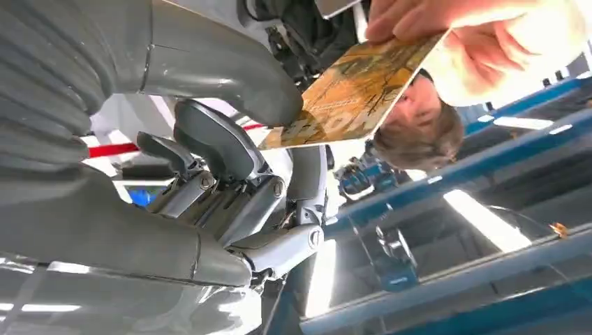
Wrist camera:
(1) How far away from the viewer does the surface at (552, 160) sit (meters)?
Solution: Around 3.331 meters.
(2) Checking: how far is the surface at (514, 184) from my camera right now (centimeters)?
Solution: Depth: 336.0 centimeters.
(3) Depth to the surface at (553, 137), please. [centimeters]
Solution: Maybe 346.8 centimeters.
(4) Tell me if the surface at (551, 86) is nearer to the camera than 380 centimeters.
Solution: No.
